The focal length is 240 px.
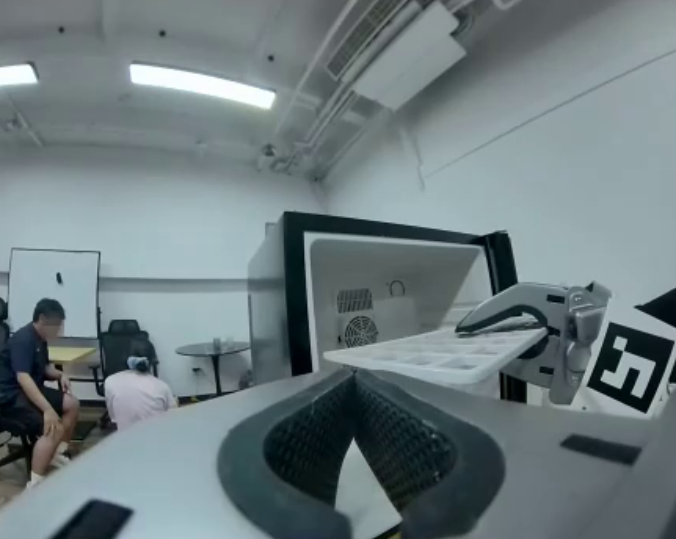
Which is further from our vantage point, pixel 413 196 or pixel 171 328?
pixel 171 328

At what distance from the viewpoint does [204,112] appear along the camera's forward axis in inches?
84.52

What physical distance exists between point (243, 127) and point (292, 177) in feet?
3.276

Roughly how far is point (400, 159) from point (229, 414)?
2.549 meters

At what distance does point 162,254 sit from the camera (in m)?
2.356

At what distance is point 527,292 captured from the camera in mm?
185

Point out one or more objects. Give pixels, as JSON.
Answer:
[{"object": "shelf", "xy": [433, 348]}]

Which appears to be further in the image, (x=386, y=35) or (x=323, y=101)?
(x=323, y=101)

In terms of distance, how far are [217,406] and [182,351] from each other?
253.3 centimetres

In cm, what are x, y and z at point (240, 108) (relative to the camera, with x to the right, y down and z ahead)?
(-111.1, -178.4, 222.4)

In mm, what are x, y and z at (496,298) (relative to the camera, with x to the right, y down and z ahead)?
(157, 31, 207)

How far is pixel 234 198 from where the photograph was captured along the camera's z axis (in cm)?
284.9

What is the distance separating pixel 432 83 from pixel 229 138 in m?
2.366

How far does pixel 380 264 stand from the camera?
44.0 cm

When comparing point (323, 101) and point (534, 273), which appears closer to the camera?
point (534, 273)

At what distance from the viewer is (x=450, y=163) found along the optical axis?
1768 mm

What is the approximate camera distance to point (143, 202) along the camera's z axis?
7.446 feet

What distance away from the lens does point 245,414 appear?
0.235ft
